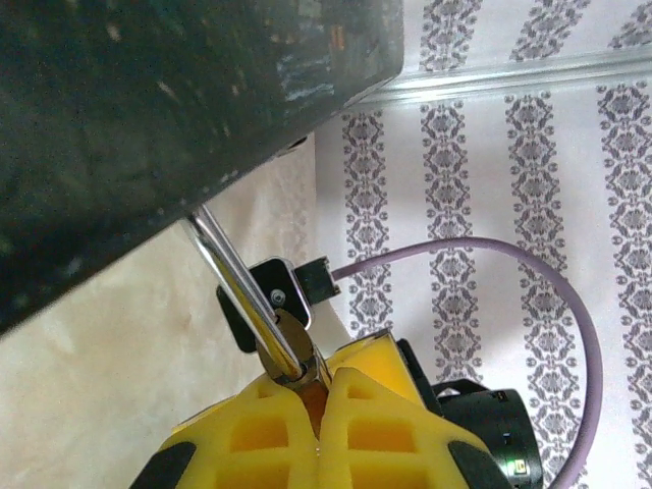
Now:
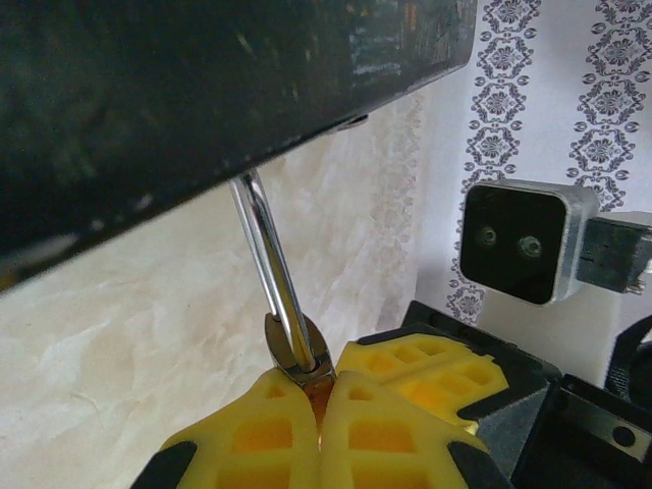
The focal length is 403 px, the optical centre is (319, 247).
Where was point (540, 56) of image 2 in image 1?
[392, 197]
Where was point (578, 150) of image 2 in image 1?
[435, 268]
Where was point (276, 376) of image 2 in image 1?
on the gripper
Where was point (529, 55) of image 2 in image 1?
[384, 197]
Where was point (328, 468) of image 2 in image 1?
on the gripper
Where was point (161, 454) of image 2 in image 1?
on the gripper
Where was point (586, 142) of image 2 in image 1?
[440, 261]
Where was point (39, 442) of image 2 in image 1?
out of view
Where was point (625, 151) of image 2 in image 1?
[469, 266]
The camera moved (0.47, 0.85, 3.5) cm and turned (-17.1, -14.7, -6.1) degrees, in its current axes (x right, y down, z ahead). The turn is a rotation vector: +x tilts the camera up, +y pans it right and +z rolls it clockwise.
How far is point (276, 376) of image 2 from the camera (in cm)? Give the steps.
Match in image 1: it moves with the camera, so can't triangulate
Depth ≈ 8.7 cm
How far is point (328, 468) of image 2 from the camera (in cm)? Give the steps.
Match in image 1: it moves with the camera, so can't triangulate
Depth ≈ 5.7 cm
